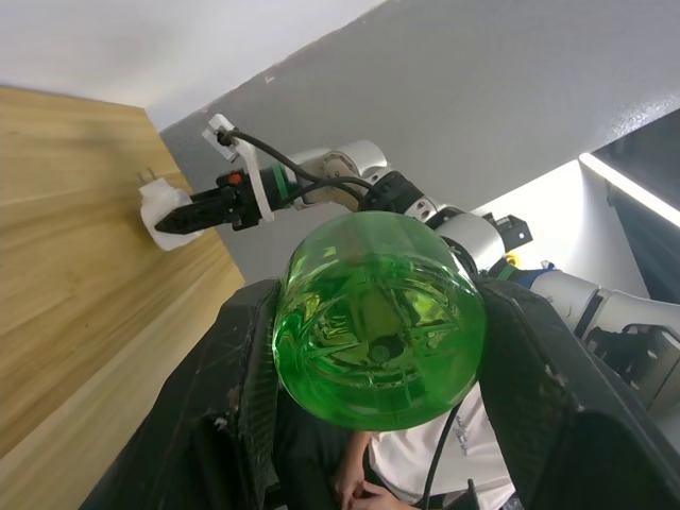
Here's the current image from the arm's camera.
The green liquid bottle is how far from the camera in m? 0.083 meters
How wide is the green liquid bottle where the fingers would close on it in m? 0.041 meters
